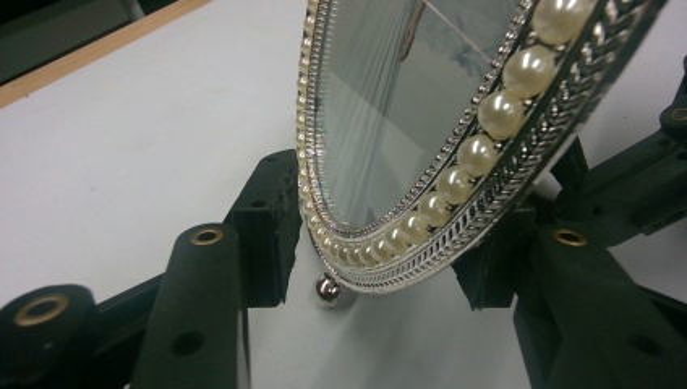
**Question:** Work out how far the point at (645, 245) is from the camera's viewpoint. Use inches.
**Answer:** 5.6 inches

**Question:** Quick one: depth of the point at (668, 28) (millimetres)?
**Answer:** 249 millimetres

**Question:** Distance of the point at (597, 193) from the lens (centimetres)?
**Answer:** 12.2 centimetres

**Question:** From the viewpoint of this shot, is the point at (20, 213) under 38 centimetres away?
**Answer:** yes

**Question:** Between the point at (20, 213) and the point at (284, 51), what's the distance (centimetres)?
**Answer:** 20.0 centimetres

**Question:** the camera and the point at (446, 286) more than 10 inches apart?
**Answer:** no

